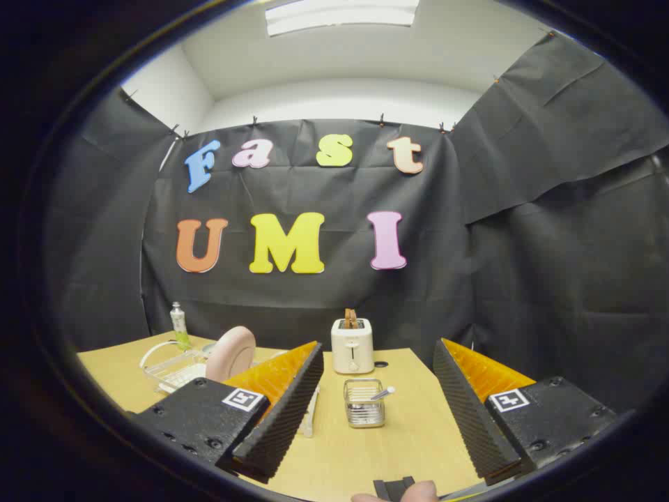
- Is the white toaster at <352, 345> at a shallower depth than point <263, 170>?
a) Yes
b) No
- a)
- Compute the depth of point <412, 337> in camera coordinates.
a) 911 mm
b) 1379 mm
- a)
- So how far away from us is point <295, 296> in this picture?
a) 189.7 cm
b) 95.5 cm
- b)
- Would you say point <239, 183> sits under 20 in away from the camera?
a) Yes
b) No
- b)
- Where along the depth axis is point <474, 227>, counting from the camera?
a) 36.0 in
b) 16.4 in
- a)
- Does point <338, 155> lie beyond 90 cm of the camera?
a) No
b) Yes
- b)
